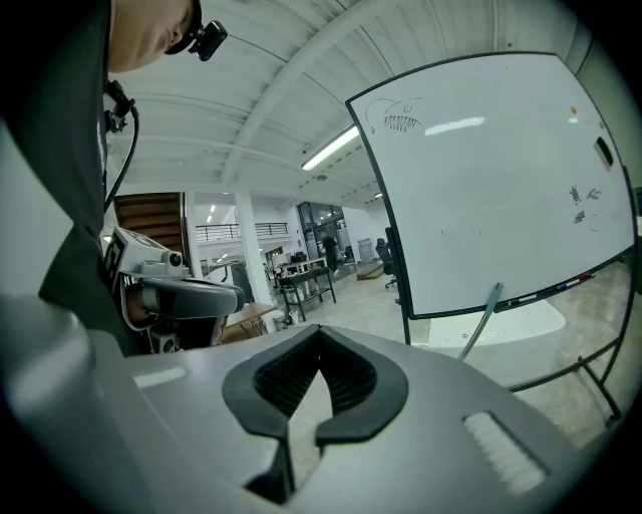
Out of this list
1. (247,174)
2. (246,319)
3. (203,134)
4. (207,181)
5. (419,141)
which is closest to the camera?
(419,141)

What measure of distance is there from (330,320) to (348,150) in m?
3.066

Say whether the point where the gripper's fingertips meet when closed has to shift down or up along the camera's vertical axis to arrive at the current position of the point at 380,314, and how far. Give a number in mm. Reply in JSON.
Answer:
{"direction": "down", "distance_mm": 979}

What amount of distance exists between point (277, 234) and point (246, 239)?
2.623m

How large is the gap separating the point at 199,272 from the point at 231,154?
1.842 meters

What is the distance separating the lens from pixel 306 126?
1.767 metres

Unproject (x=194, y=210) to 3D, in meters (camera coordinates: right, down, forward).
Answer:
(-2.123, -0.643, 2.062)

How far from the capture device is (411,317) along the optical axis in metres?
0.447

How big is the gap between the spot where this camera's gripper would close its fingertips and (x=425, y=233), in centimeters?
45.6

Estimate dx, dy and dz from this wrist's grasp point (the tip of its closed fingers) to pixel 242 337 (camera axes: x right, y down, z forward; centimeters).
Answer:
(-119.3, 130.8, 185.8)

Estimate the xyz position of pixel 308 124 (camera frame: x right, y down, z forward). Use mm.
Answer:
(-170, -1697, 1736)

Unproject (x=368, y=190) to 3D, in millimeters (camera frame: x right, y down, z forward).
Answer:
(1529, -1873, 4557)

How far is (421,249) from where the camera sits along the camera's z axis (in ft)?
1.373

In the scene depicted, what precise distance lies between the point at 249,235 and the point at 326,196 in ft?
8.498

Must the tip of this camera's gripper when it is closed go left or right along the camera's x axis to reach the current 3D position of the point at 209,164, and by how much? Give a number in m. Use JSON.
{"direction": "left", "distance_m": 1.734}

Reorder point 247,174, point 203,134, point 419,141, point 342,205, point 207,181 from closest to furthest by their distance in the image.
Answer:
1. point 419,141
2. point 203,134
3. point 207,181
4. point 247,174
5. point 342,205

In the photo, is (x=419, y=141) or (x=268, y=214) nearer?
(x=419, y=141)

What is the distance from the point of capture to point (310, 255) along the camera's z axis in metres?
5.222

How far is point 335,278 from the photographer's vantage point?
4659 millimetres

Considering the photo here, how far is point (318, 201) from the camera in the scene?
4020mm

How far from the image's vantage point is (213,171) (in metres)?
2.053

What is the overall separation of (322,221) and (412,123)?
4694 mm

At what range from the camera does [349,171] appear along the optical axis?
330.3 centimetres

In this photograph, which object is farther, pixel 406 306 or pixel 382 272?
pixel 382 272

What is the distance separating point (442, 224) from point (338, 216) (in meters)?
4.689

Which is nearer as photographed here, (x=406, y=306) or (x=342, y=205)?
(x=406, y=306)

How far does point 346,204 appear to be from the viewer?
477.1cm
